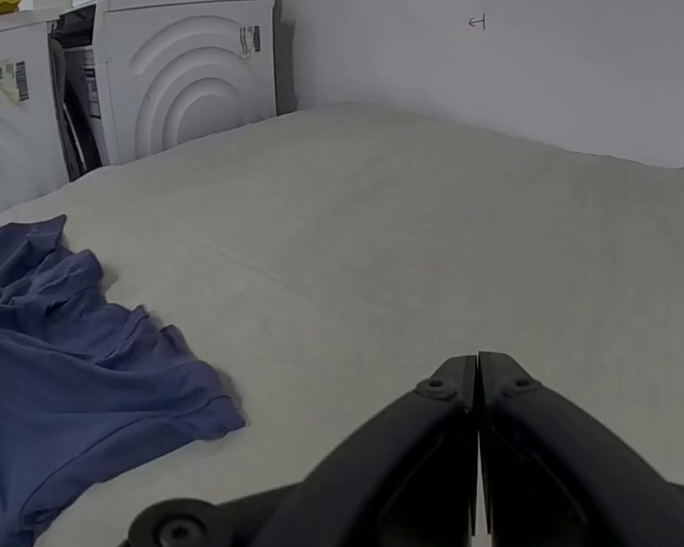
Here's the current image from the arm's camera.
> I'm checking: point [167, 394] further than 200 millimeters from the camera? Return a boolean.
True
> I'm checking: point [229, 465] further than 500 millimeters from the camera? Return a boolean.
False
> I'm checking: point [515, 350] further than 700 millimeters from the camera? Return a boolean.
False
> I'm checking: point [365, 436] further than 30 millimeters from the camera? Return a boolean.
True
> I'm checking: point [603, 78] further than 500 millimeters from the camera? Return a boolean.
True
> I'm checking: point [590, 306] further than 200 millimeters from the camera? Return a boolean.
True
